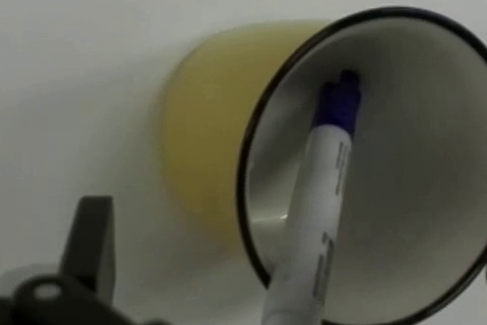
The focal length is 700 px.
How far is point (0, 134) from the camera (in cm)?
23.9
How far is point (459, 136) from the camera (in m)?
0.224
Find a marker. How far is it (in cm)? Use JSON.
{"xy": [292, 313], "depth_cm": 17.3}
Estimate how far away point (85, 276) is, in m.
0.125
